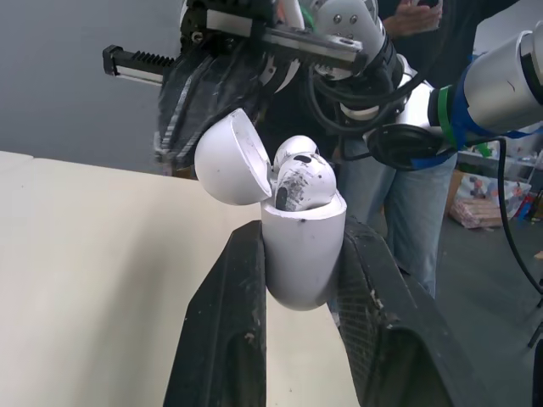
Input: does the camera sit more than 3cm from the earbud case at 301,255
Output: yes
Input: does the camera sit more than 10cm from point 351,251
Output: no
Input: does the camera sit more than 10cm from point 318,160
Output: no
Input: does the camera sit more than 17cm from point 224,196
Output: no
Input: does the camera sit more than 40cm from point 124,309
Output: no
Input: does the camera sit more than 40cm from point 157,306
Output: no
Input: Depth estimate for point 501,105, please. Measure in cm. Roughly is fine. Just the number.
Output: 24
